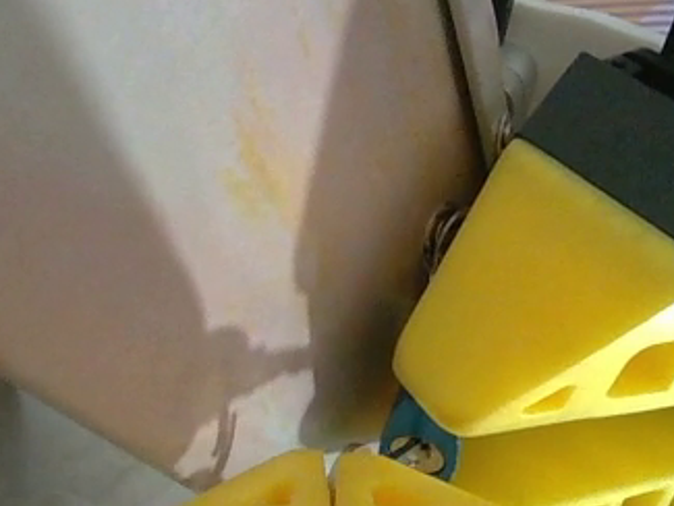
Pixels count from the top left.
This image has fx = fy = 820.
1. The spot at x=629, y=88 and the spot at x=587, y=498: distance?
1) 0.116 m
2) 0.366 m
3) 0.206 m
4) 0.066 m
4
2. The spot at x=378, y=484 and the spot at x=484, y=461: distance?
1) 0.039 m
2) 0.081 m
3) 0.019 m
1
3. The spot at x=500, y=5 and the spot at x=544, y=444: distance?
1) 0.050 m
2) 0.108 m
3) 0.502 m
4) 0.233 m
2
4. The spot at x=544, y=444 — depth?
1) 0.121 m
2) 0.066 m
1
